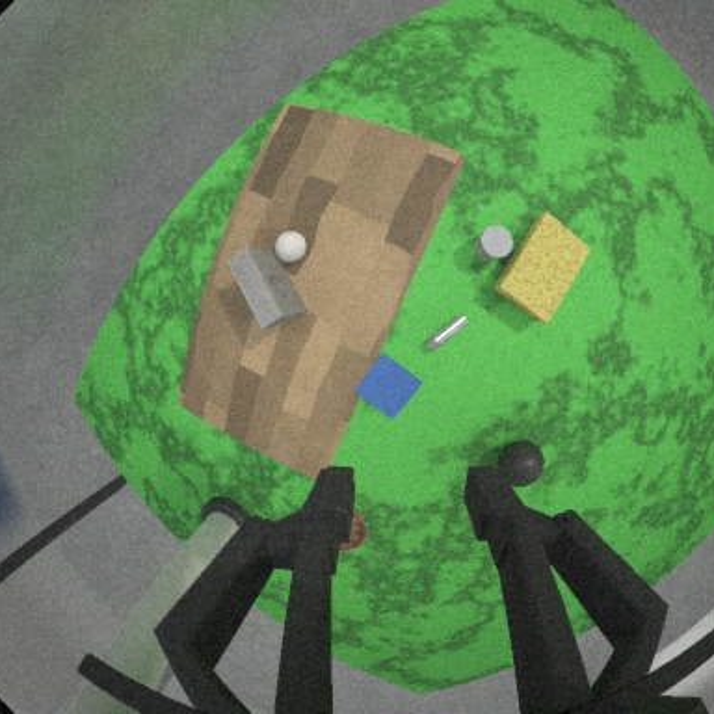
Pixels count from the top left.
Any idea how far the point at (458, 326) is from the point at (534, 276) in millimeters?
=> 96
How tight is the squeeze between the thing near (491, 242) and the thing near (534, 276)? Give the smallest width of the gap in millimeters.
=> 10
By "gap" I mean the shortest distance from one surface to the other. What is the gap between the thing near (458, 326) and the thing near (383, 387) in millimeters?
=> 34
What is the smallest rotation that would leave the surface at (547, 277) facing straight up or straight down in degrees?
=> 0
